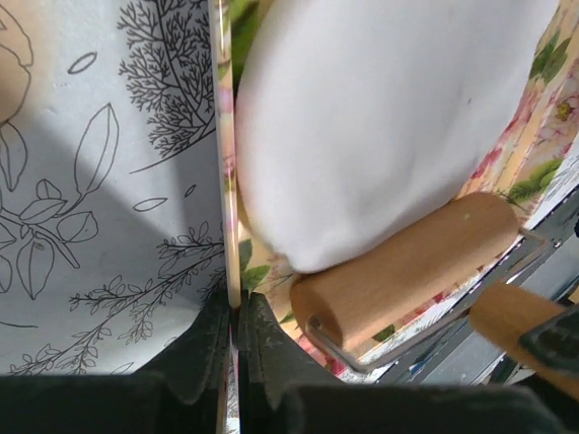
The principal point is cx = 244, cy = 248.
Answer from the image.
Operator: how far is the wooden handle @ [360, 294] from the camera along each axis (x right, y down, z forward)? give three numbers in cm.
Robot: [4.1, 1.7, 15.6]
Operator: What would the coordinates of the smooth white dough be in the camera's reference frame (x right, y down, z forward), in cm?
Robot: [3.9, -4.7, 12.3]
